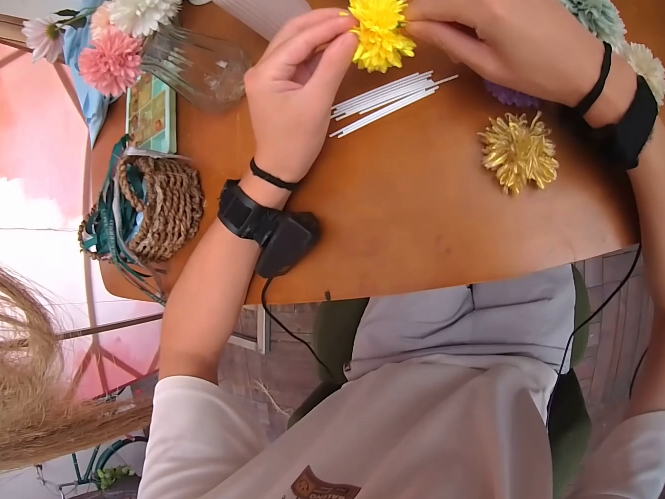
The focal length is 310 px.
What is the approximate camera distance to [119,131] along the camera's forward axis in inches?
18.21

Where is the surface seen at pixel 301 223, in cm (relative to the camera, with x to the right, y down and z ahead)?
(-2.6, -2.2, 25.4)

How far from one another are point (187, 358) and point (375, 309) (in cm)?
34.0

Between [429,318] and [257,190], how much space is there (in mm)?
355

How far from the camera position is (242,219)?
0.250 meters

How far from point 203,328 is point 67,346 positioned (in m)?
0.645

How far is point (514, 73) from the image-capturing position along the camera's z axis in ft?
0.449

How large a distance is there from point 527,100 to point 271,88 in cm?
19.4

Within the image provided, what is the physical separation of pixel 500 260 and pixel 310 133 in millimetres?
181

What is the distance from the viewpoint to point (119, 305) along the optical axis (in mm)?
843

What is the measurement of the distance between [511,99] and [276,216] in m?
0.221

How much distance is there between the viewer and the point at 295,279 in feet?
0.977

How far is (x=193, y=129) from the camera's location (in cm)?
35.1

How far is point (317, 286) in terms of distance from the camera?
0.290m

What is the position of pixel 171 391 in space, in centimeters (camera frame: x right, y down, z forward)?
(-15.5, 14.6, 25.1)

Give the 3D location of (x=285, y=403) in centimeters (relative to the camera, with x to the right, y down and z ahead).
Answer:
(-17.7, 65.2, 116.1)

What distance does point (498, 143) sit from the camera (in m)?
0.196

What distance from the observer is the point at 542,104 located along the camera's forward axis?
7.56 inches
